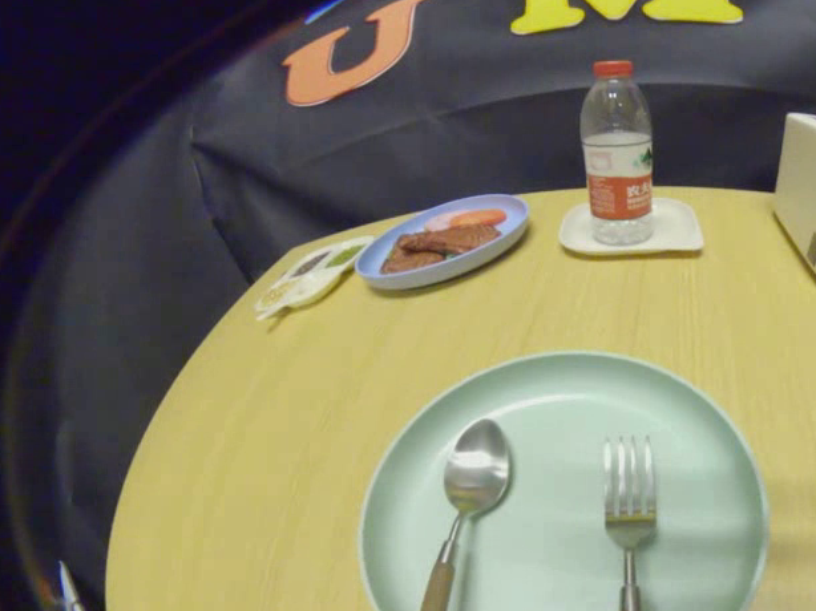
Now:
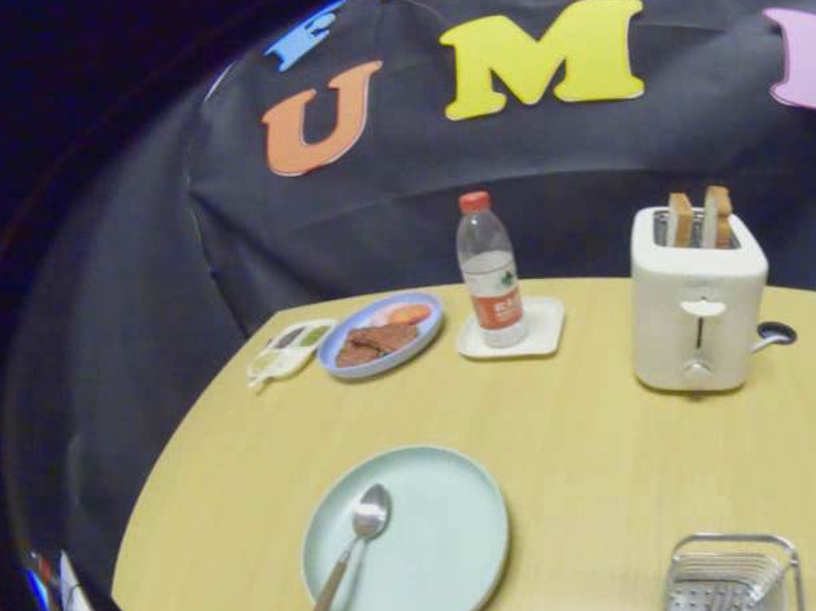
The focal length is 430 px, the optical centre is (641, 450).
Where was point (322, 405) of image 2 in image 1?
[365, 328]
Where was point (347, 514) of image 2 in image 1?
[437, 469]
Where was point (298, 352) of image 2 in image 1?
[324, 274]
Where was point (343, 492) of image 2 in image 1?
[424, 433]
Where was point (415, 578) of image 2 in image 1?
[591, 570]
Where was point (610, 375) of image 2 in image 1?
[781, 279]
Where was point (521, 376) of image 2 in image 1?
[663, 275]
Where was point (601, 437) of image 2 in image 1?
[810, 348]
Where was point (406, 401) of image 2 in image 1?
[500, 308]
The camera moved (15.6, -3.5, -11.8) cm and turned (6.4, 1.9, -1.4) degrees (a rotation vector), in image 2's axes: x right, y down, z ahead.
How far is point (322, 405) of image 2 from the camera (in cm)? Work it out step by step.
Same point in image 1: (365, 328)
Lens distortion: too large to triangulate
Depth ~ 45.1 cm
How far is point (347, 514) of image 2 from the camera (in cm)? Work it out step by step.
Same point in image 1: (437, 469)
Lens distortion: too large to triangulate
Depth ~ 33.9 cm
